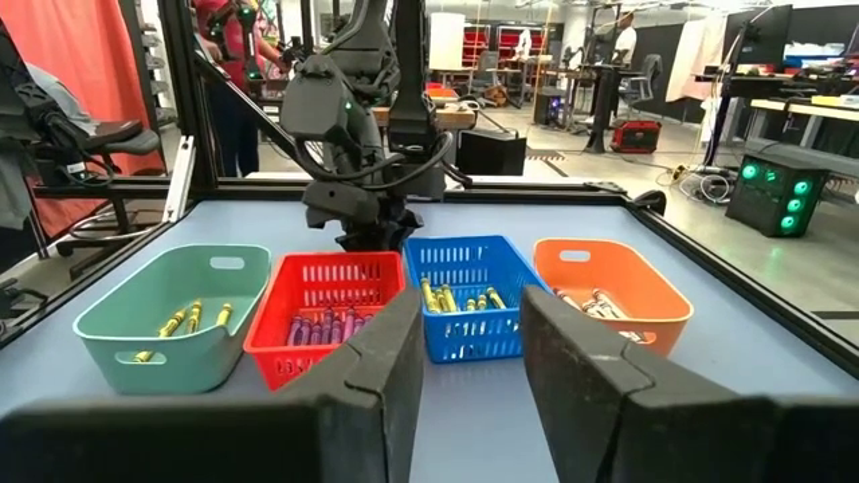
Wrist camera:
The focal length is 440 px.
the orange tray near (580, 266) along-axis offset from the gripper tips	13.3 inches
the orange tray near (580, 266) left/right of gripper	right
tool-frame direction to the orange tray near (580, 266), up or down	down
